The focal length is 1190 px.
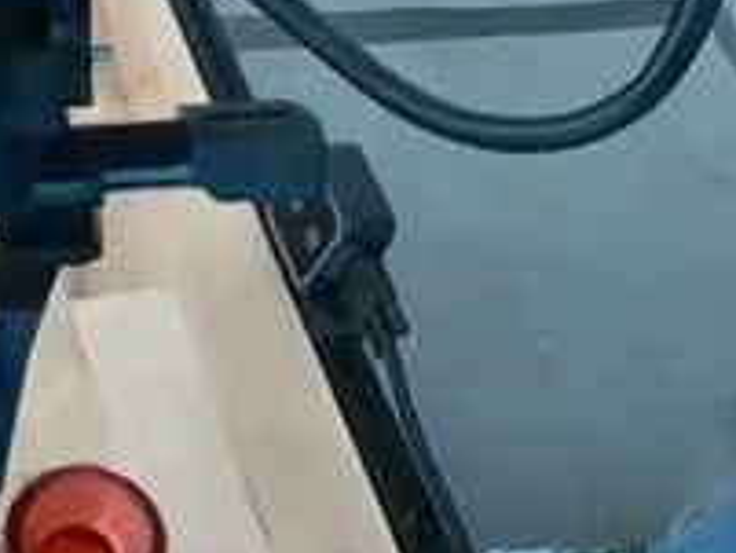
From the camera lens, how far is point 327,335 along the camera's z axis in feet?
1.63

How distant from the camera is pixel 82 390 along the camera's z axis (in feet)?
1.45

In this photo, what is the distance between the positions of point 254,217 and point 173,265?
48 millimetres

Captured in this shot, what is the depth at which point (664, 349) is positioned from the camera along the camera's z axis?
1.81 m

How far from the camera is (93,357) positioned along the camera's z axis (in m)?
0.45

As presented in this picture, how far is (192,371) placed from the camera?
1.527 feet

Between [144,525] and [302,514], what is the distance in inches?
5.54

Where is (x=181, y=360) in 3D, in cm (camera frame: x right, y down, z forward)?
(-7.5, 3.4, 46.7)

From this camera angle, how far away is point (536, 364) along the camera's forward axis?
5.610 ft

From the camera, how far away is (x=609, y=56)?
219.2 centimetres

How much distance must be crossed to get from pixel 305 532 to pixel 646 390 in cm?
137.7

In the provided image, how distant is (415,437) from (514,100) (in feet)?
5.29

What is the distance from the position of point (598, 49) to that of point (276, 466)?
1845mm

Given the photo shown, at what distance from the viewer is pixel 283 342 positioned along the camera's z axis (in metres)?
0.49

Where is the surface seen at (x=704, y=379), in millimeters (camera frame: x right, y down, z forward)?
(488, 156, 1808)

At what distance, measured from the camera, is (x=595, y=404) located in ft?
5.60

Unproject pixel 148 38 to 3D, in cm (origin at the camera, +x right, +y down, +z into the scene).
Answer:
(-10.5, -11.1, 56.6)

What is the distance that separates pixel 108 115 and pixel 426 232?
4.177ft
